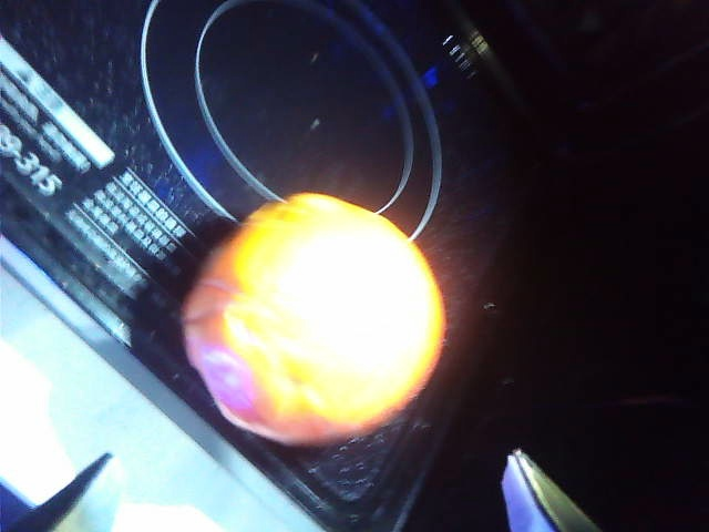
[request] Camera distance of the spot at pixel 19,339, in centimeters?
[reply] 15.2
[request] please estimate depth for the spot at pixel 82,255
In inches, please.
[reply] 6.5
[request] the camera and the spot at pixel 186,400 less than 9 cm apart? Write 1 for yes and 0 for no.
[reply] 0
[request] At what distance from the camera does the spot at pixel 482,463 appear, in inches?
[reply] 8.0
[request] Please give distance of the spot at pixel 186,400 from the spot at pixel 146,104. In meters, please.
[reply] 0.111
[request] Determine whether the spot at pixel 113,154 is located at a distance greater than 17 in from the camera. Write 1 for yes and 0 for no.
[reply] 0
